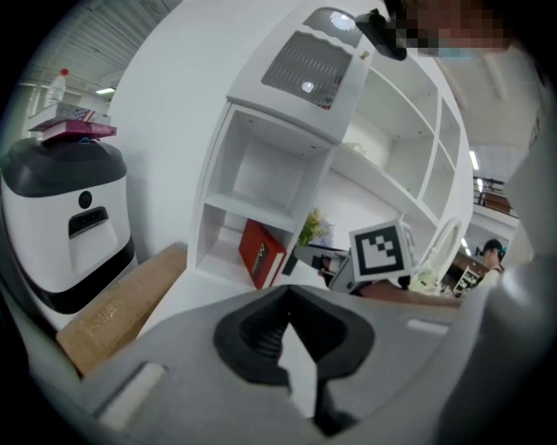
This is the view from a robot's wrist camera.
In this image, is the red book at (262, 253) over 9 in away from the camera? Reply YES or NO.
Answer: YES
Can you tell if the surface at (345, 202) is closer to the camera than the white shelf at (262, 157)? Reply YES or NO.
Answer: NO
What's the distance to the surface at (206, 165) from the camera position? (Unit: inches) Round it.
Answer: 11 in
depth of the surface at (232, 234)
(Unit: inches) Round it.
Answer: 23 in
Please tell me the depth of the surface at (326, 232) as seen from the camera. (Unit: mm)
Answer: 450 mm
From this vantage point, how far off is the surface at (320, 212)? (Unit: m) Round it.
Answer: 0.61 m
